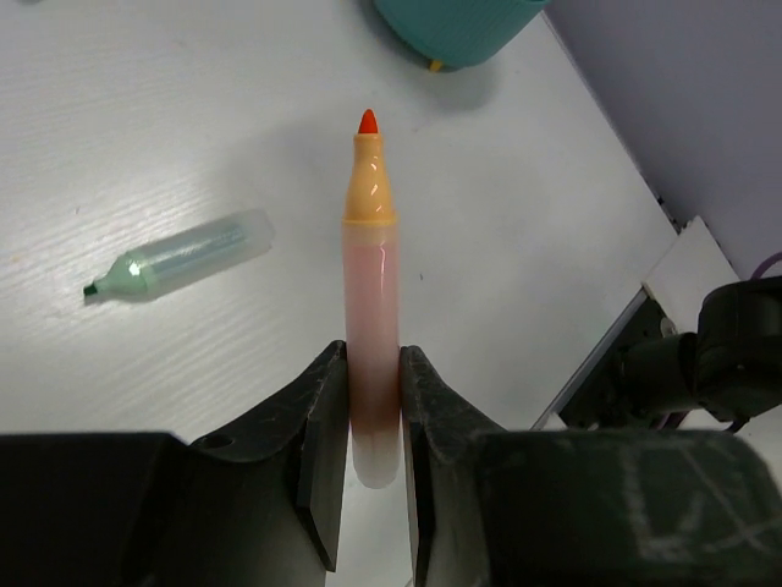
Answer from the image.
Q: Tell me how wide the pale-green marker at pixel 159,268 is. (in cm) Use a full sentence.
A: Width-wise, the pale-green marker at pixel 159,268 comes in at 2.6 centimetres.
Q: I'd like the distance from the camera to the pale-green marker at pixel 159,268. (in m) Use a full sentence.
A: Along the camera's viewing axis, the pale-green marker at pixel 159,268 is 0.244 metres out.
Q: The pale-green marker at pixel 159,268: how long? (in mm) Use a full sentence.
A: Along its longest axis, the pale-green marker at pixel 159,268 measures 106 millimetres.
